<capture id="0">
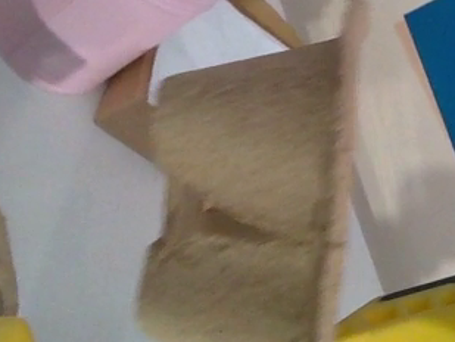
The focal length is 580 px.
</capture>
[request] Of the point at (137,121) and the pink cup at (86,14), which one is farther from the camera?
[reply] The point at (137,121) is further away.
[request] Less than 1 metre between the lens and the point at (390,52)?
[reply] Yes.
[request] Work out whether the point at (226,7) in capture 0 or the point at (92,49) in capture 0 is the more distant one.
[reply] The point at (226,7) in capture 0 is the more distant one.
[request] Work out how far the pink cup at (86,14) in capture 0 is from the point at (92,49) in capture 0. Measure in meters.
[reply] Roughly 0.034 metres in a straight line.
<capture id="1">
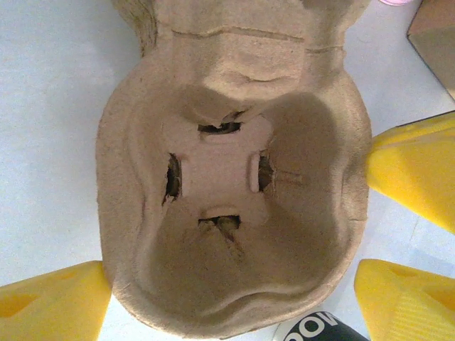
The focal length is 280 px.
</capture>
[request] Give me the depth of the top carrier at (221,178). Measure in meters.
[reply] 0.138 metres, roughly.
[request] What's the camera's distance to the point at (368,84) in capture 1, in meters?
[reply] Approximately 0.223 metres.
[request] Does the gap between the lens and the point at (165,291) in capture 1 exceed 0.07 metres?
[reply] Yes.
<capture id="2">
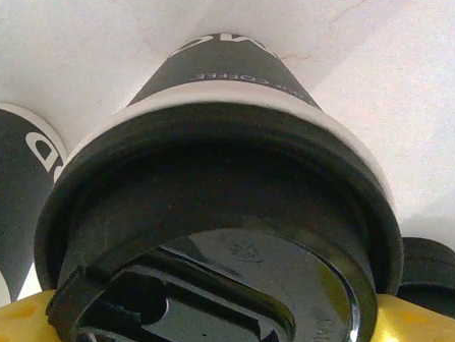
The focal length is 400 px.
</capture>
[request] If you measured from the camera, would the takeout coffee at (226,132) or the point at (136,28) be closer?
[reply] The takeout coffee at (226,132) is closest.
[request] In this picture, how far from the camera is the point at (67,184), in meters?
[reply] 0.084 metres.
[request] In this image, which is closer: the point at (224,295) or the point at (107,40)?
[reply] The point at (224,295) is the nearer one.
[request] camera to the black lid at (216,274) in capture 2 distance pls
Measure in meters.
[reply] Close to 0.080 metres.
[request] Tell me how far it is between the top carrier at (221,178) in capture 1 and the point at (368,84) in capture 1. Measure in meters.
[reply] approx 0.161 metres
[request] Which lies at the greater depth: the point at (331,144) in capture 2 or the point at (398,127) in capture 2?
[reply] The point at (398,127) in capture 2 is farther.
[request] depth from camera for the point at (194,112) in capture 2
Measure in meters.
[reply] Roughly 0.079 metres.
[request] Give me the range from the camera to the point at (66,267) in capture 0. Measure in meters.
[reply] Approximately 0.423 metres.
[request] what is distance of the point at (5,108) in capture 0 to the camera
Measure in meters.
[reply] 0.425 metres from the camera.
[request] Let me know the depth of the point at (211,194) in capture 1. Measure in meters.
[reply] About 0.137 metres.
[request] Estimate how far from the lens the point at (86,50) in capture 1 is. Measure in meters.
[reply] It's roughly 0.137 metres from the lens.
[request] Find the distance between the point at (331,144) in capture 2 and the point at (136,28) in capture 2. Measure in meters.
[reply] That's roughly 0.127 metres.
